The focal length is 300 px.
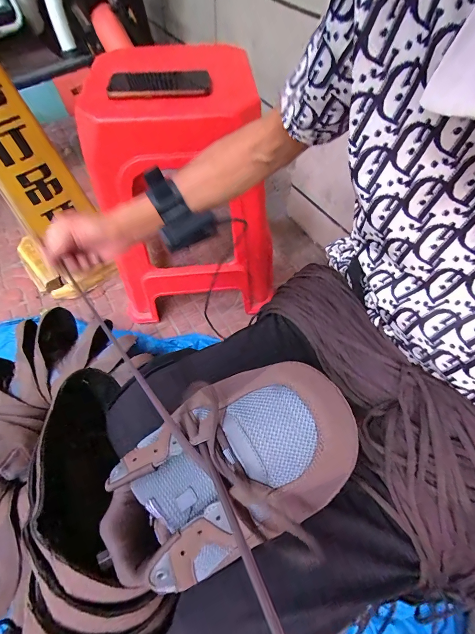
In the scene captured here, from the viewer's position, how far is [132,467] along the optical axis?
222 mm

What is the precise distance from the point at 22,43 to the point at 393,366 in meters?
1.981

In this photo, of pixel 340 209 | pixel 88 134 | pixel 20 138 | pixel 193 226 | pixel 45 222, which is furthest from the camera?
pixel 340 209

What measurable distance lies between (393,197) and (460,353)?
12.3 cm

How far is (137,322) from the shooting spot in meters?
0.810

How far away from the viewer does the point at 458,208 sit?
0.200 metres

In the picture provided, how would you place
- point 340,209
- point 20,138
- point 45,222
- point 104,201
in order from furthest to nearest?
1. point 340,209
2. point 45,222
3. point 20,138
4. point 104,201

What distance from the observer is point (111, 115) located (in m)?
0.464

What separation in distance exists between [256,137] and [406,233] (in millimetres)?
213

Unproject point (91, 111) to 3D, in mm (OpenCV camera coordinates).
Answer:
(-232, -327, 475)

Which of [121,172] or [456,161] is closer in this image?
[456,161]

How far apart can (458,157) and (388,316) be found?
12.9 centimetres

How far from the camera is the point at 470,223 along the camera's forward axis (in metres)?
0.199

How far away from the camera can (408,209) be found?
0.708 feet

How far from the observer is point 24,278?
89.1cm

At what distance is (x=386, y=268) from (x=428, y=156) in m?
0.095

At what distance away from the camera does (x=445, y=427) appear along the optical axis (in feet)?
0.874

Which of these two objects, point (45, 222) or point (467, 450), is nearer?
point (467, 450)

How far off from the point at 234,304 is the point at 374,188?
25.42 inches

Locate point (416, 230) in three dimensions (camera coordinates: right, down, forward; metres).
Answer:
(0.132, -0.064, 0.221)

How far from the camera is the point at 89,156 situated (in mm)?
467

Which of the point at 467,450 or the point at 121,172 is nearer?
the point at 467,450

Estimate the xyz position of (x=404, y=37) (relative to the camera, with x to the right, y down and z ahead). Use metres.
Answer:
(0.097, -0.162, 0.173)
